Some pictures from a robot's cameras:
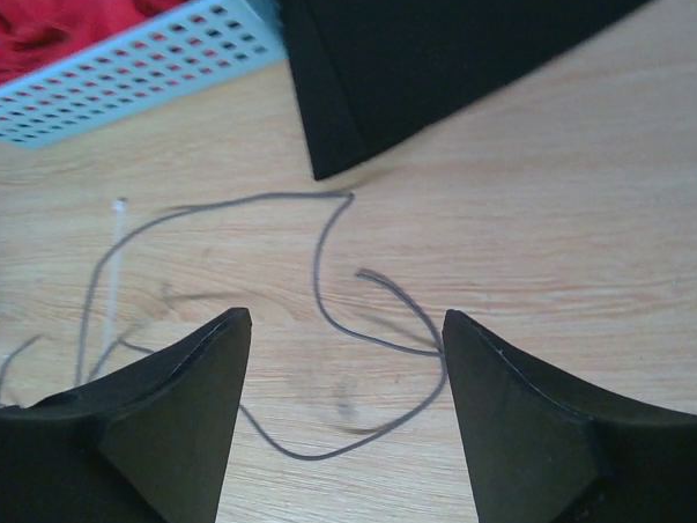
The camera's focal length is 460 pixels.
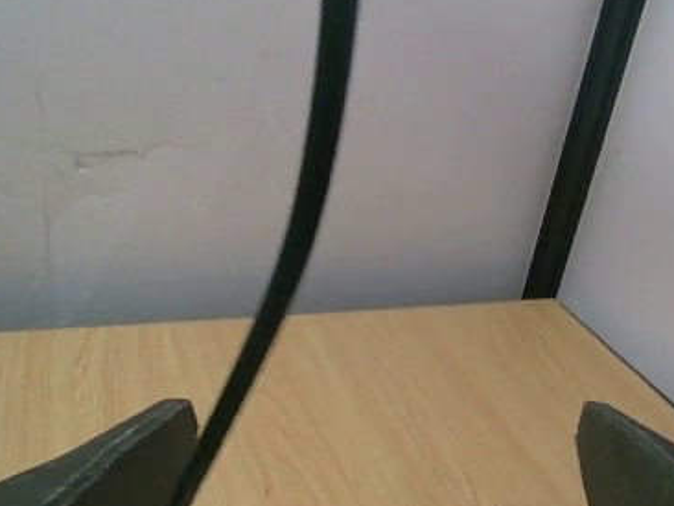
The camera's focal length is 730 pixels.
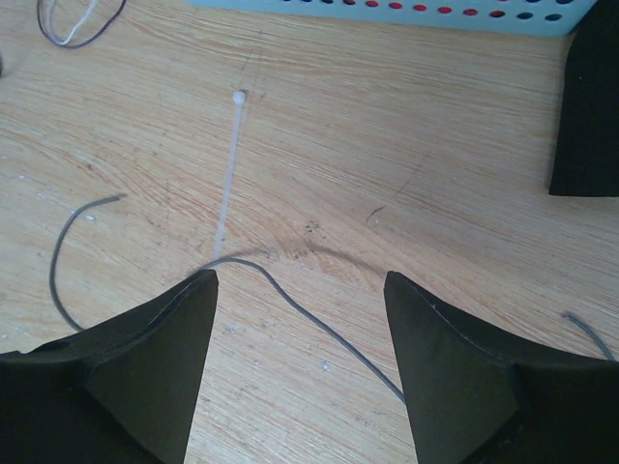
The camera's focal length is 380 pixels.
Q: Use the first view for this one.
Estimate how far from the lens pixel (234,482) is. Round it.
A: Pixel (234,482) appears at a camera distance of 12 in.
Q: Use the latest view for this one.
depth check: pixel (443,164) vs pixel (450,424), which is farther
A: Of the two, pixel (443,164) and pixel (450,424), the farther is pixel (443,164).
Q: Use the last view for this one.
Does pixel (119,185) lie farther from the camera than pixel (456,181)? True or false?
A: true
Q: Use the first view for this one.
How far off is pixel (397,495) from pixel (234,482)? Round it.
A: The distance from pixel (234,482) to pixel (397,495) is 4 in.
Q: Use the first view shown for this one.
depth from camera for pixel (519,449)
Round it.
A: The range from the camera to pixel (519,449) is 3 in.
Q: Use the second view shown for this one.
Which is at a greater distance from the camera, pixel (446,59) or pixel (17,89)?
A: Between pixel (446,59) and pixel (17,89), the object deeper in the scene is pixel (446,59).
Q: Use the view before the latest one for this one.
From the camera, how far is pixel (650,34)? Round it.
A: From the lens, pixel (650,34) is about 28 in away.
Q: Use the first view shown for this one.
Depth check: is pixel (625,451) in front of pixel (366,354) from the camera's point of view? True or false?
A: true
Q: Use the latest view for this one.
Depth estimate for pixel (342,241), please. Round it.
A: The z-distance from the camera to pixel (342,241) is 10 in.
